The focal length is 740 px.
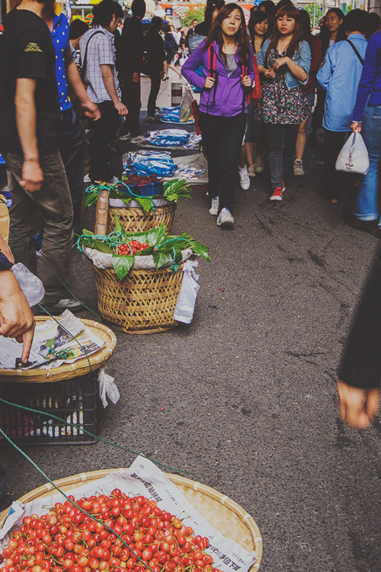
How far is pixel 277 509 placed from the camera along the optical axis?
10.4 feet

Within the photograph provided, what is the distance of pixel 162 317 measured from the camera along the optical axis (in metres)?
4.97

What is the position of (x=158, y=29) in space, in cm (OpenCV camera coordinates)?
(-62, -504, 1432)

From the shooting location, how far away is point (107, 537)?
88.9 inches

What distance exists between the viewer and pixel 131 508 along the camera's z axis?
2.38 meters

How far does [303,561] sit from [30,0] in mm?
3425

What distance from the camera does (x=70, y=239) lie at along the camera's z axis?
478cm

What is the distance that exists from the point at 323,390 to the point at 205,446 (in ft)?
3.20

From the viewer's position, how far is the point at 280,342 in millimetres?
4966

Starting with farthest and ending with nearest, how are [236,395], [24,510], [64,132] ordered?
[64,132] → [236,395] → [24,510]

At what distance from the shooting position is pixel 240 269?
21.4 feet

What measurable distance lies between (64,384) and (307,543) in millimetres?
1274

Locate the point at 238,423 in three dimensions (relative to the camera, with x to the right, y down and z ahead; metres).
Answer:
(0.25, 0.71, 3.88)

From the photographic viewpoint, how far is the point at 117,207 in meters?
6.10

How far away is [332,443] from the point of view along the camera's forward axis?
3.73 m

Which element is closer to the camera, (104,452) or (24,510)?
(24,510)

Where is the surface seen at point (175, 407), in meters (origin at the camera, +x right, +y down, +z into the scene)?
(-0.08, 0.66, 4.02)

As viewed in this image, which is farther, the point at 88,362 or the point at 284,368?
the point at 284,368

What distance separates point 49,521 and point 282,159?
695 cm

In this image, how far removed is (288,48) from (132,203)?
332 centimetres

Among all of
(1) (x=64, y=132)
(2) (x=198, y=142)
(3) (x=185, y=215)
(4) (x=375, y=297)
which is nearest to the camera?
(4) (x=375, y=297)

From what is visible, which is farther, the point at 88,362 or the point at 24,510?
the point at 88,362

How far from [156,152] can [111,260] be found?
19.3ft
